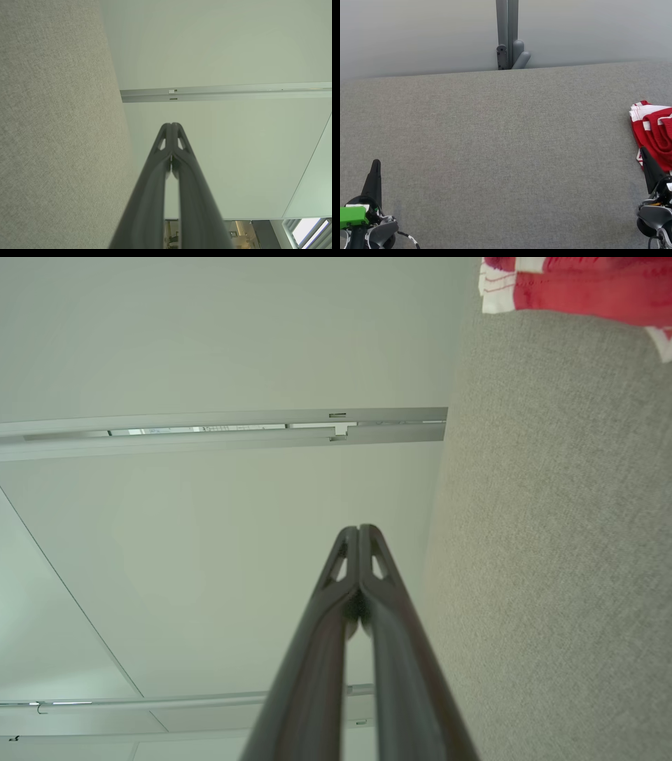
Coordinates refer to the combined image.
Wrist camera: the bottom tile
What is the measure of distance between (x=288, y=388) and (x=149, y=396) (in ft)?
0.837

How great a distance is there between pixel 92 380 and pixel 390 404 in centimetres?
55.0

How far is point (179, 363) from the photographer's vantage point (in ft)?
2.004

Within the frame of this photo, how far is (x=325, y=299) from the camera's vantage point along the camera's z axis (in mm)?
573

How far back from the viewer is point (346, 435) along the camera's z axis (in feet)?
2.296

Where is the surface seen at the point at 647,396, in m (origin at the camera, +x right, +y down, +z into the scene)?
(0.126, -0.046, 0.132)

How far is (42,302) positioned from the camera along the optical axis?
54.6 cm

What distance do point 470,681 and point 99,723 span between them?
57.02 inches

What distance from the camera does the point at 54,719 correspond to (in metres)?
1.193

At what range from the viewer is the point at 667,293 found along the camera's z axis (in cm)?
9.3

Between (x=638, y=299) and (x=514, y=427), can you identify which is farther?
(x=514, y=427)

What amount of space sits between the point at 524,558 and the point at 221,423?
1.948 ft

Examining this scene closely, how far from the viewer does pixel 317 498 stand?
78.1 centimetres

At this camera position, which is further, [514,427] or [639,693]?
[514,427]

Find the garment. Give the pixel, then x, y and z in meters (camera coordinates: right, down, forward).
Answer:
(642, 292), at (0.095, -0.067, 0.099)

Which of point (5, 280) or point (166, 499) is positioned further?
point (166, 499)

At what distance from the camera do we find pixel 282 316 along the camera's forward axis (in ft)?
1.915

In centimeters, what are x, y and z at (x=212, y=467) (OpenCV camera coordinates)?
(-25.5, -8.6, 72.1)
